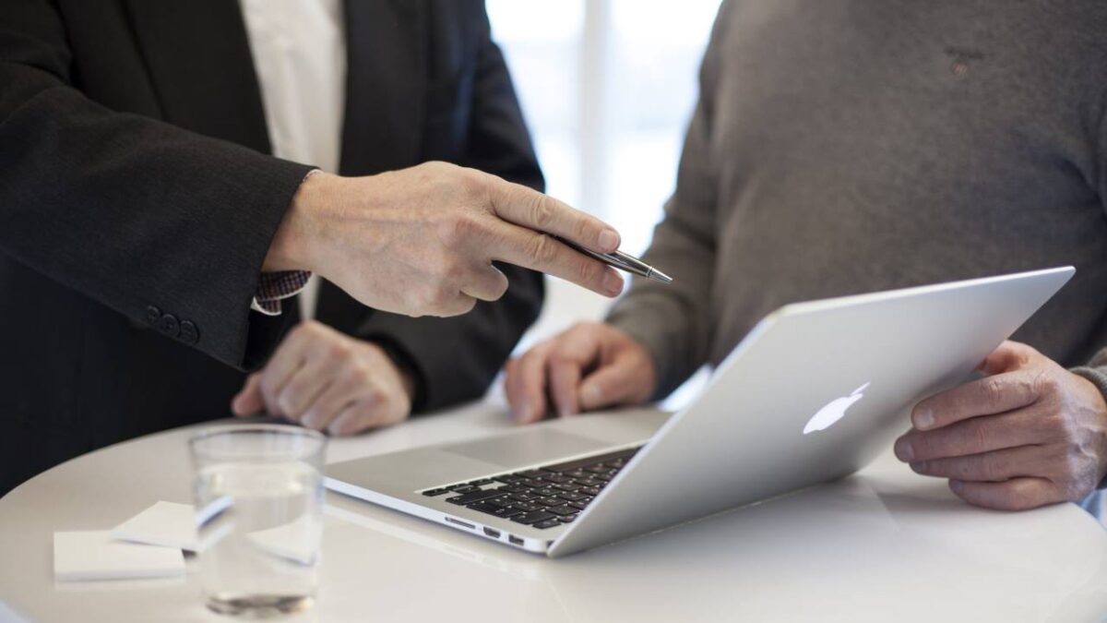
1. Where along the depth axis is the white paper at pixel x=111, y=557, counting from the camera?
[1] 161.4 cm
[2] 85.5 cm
2
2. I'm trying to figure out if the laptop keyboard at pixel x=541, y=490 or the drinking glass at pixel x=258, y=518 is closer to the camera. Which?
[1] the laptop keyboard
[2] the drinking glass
2
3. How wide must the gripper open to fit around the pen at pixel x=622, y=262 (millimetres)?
10 mm
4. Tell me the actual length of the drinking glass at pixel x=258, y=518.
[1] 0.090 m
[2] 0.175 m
1
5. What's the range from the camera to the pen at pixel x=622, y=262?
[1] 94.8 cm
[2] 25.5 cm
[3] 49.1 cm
1
